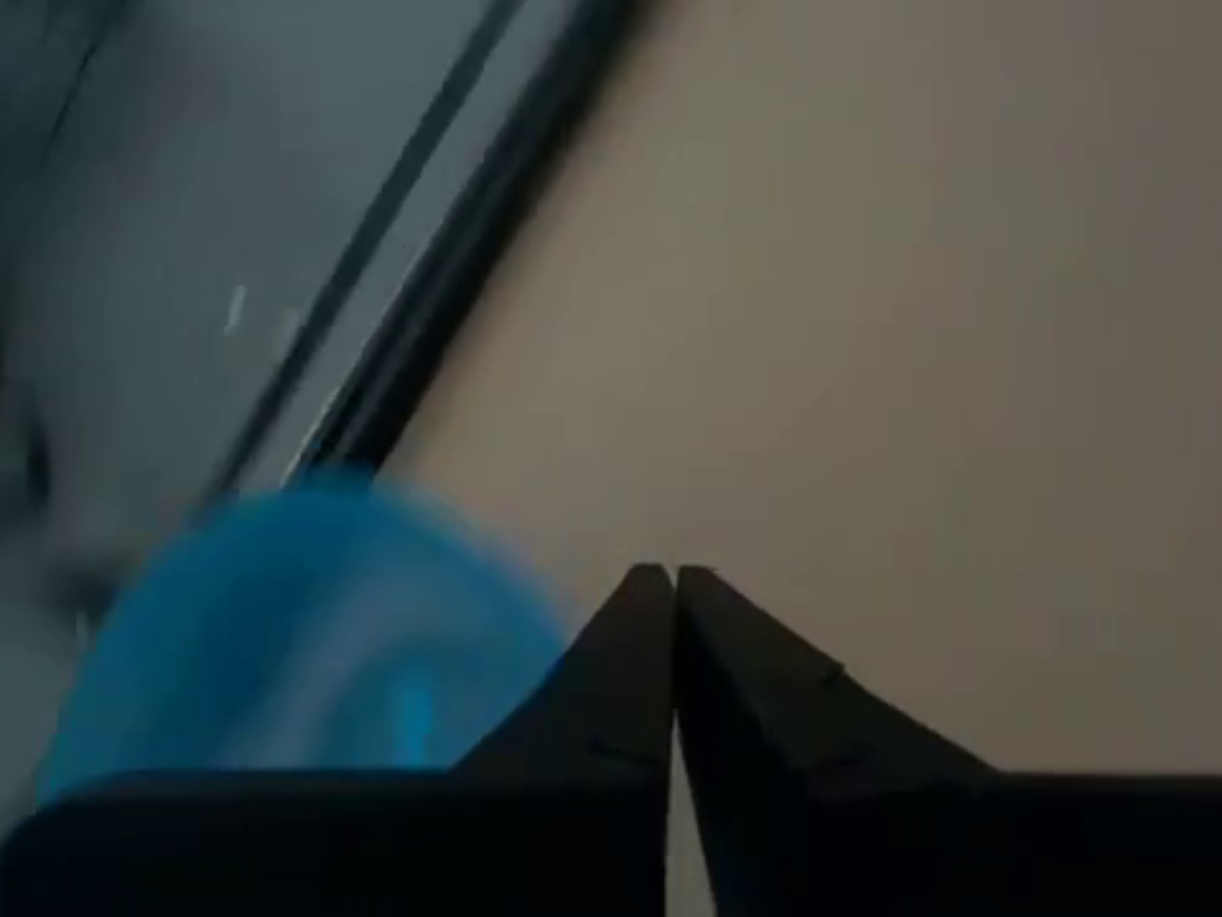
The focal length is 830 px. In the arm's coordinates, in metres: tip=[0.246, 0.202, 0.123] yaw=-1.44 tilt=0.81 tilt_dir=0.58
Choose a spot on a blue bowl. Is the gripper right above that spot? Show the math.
Blue bowl: pixel (288, 635)
Spot straight below the gripper: (846, 691)
Gap right in the picture: about -0.179 m
Gap up in the picture: about 0.024 m
Picture right, in the arm's axes = (cos(yaw), sin(yaw)) = (cos(-1.44), sin(-1.44)) = (0.130, -0.991)
Picture up, in the arm's axes = (-sin(yaw), cos(yaw)) = (0.991, 0.130)
Move = gap right * picture right + gap up * picture up = -0.179 * (0.130, -0.991) + 0.024 * (0.991, 0.130) = (0.001, 0.181) m
New position = tip + move = (0.246, 0.202) + (0.001, 0.181) = (0.247, 0.383) m
Distance to move = sqrt(0.001^2 + 0.181^2) = 0.181 m
Lined up (within 0.02 m)? 0.181 >= 0.02, so no
